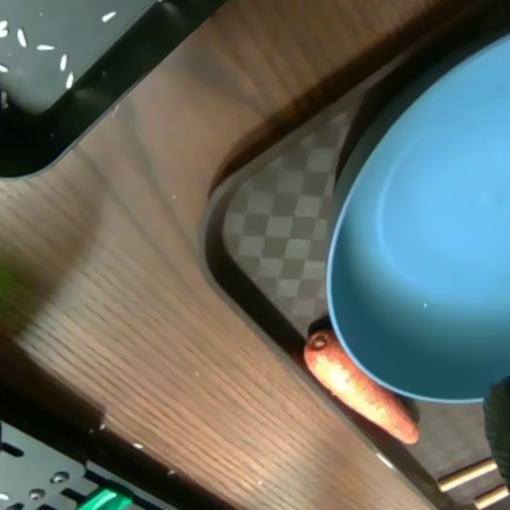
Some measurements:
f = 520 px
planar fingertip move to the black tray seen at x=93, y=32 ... Left by 5.5 centimeters, up by 5.1 centimeters
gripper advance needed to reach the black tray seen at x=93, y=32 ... 13.8 centimeters
